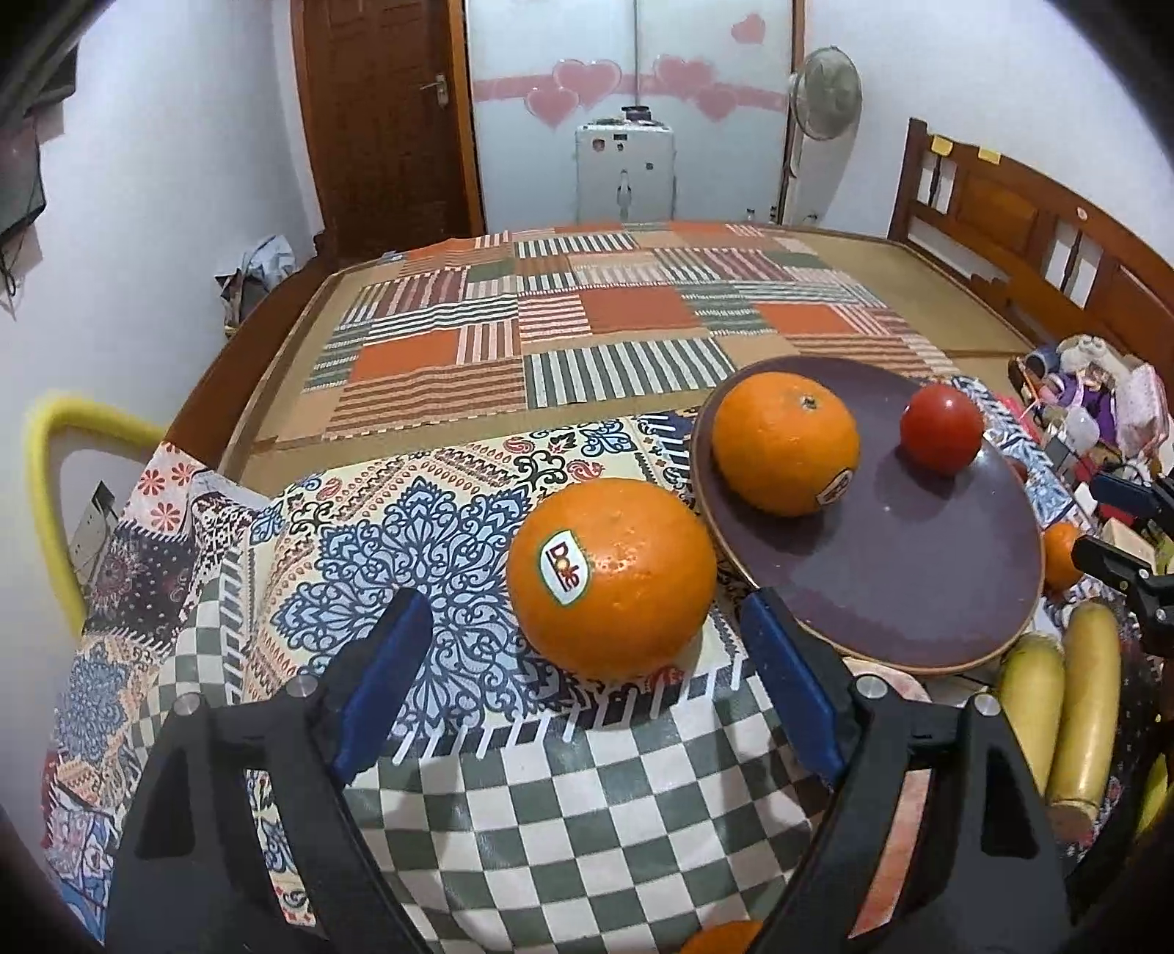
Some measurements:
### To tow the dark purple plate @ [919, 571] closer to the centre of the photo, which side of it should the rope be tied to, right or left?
Left

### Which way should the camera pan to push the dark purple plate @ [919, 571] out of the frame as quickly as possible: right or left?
Left

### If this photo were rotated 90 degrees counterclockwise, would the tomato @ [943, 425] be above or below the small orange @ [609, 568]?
Above

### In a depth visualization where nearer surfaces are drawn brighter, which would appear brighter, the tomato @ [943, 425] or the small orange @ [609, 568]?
The small orange

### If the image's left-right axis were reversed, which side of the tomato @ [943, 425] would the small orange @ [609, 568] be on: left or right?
Right

